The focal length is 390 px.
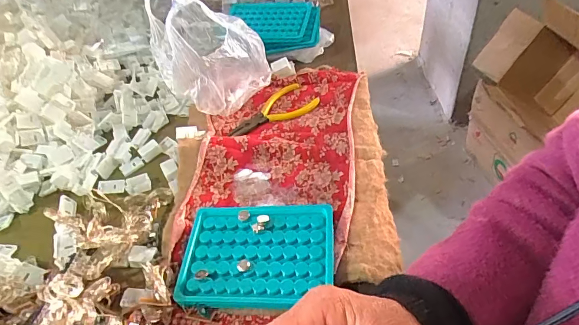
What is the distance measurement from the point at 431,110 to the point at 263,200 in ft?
4.124

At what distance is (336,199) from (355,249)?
62mm

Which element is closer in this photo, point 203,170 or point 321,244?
point 321,244

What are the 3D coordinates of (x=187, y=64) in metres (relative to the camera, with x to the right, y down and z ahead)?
(-0.109, -0.105, 0.420)

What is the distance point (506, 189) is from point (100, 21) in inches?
27.20

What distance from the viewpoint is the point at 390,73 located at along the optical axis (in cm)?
166.0

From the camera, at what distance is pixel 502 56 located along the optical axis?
3.548ft

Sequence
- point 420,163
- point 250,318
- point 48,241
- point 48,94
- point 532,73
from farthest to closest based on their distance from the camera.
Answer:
1. point 420,163
2. point 532,73
3. point 48,94
4. point 48,241
5. point 250,318

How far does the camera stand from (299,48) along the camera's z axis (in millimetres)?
569

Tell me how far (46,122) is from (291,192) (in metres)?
0.332

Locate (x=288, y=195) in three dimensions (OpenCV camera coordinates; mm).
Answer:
(-2, 35, 414)

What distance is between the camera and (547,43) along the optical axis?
41.37 inches

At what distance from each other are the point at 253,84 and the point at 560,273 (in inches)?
15.11

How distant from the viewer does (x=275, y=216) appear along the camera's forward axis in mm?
374

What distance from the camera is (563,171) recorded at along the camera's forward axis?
31.4cm

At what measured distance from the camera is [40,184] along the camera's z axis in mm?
473

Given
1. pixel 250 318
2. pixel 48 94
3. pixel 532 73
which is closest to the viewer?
pixel 250 318

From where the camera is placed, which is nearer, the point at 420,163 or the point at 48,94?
the point at 48,94

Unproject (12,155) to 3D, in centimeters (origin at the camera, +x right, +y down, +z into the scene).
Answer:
(-34.5, -0.8, 48.9)

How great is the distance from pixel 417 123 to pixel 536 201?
47.22 inches

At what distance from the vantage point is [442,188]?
1.257 m

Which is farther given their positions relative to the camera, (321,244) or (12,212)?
(12,212)

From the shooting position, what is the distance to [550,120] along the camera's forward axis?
1103 millimetres
